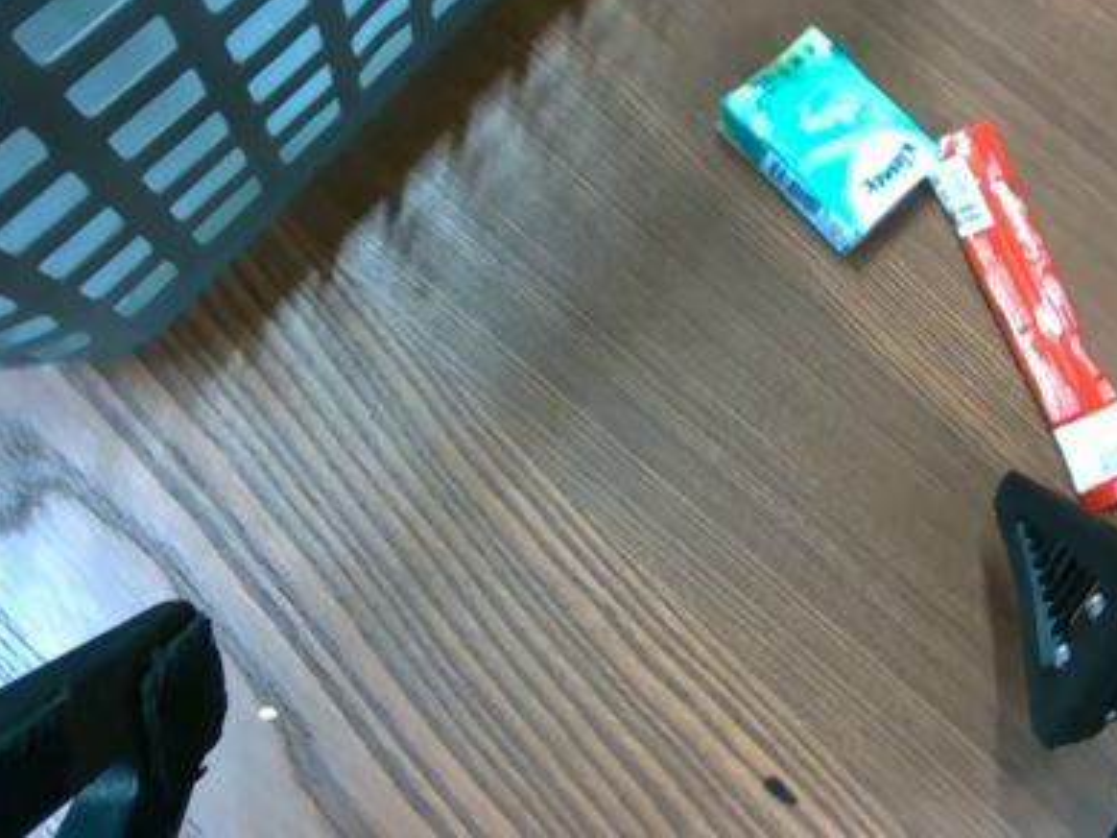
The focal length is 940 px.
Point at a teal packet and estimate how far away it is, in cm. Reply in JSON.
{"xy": [816, 128], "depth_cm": 35.0}
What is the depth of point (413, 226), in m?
0.347
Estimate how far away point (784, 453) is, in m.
0.342
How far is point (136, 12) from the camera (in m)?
0.191
